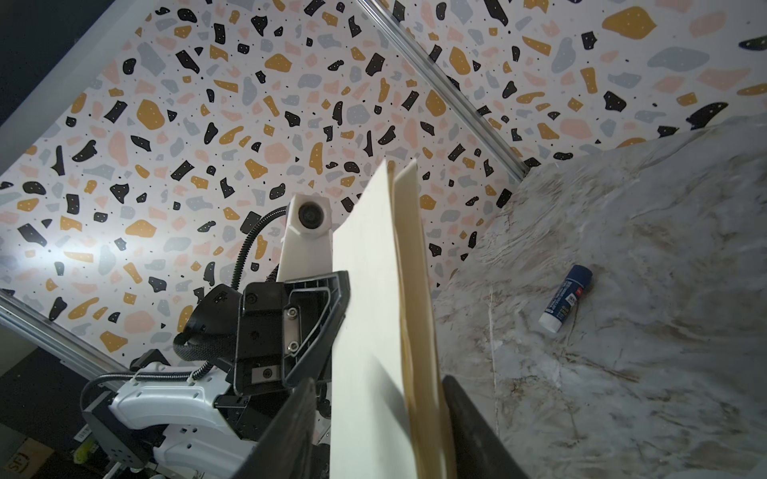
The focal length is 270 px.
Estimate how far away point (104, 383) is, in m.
0.40
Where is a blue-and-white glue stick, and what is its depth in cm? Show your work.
Location: (565, 304)
Edges: (546, 330), (586, 267)
Size in the image = sqrt((586 - 546)**2 + (330 - 267)**2) = 75 px
Real size ~ 10.2 cm
Distance = focal length * real size / size in the image = 270 * 10.2 / 75 = 36.7 cm
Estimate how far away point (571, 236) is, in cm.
47.1
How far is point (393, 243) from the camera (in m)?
0.09
